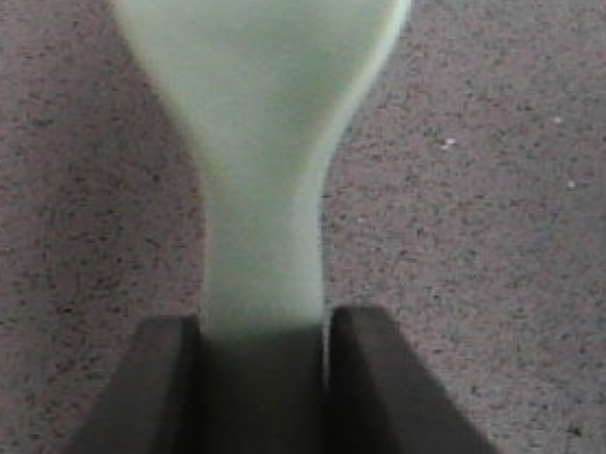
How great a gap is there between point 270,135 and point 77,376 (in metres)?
0.33

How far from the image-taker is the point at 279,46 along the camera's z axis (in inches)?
5.36

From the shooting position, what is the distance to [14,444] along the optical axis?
429 millimetres

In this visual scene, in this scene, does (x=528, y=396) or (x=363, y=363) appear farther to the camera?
(x=528, y=396)

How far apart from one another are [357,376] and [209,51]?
0.05 metres

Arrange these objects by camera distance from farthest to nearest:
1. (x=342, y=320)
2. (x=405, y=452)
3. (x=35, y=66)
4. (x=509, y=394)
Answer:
(x=35, y=66), (x=509, y=394), (x=342, y=320), (x=405, y=452)

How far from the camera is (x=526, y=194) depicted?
495 millimetres

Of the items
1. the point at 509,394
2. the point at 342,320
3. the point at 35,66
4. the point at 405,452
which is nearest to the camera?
the point at 405,452

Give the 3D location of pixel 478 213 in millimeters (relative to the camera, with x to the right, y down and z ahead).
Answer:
(79, -6, 489)

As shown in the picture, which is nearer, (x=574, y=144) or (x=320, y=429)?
(x=320, y=429)

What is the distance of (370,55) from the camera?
13.5cm

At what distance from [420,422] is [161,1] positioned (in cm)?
6.8

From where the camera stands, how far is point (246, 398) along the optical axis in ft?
0.37

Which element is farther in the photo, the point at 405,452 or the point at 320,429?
the point at 320,429

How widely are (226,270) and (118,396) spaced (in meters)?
0.03

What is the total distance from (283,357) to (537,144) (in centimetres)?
40.9

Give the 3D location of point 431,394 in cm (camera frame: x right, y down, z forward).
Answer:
(1.1, 1.5, 9.9)

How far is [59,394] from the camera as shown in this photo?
1.438ft

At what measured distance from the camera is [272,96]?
0.13 meters

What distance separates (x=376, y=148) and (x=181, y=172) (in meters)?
0.09

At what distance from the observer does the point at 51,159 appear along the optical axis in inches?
18.76

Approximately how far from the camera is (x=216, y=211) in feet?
0.40

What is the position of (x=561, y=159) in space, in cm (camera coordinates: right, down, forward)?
(12.0, -3.1, 50.3)
